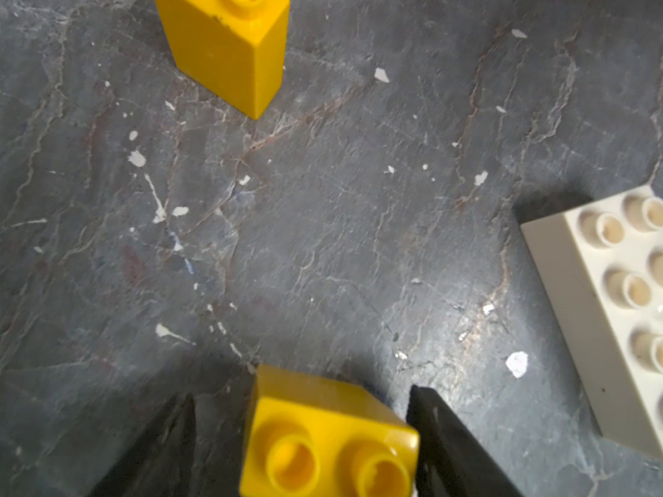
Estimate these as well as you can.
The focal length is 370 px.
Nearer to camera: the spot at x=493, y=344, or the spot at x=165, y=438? spot at x=165, y=438
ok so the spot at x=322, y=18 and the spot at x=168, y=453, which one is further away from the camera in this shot spot at x=322, y=18
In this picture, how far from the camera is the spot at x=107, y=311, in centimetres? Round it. 10
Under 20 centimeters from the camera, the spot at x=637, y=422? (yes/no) Yes.
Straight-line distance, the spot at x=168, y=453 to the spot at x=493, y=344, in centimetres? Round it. 9
